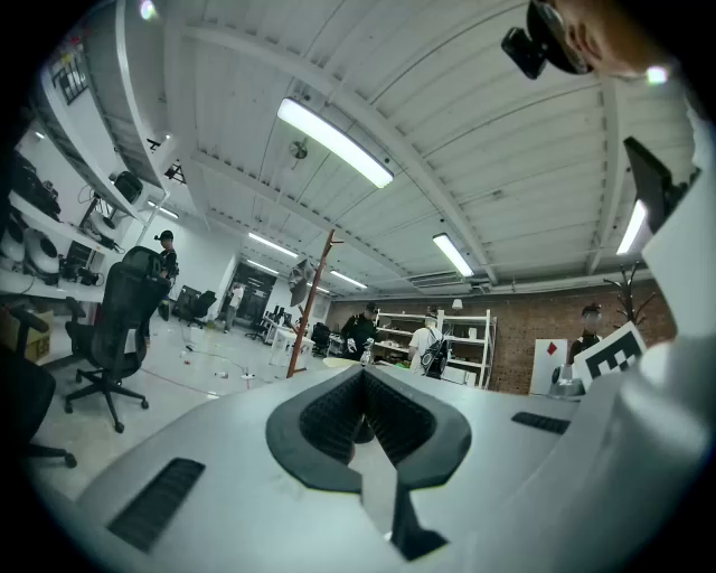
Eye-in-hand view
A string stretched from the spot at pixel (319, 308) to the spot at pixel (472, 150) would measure 5.49 m.
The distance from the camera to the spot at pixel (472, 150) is 1.11 m.
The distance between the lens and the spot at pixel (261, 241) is 3.21 m.
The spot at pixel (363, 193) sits 2.04 m from the camera.
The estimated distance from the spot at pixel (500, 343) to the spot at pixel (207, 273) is 7.08 m.
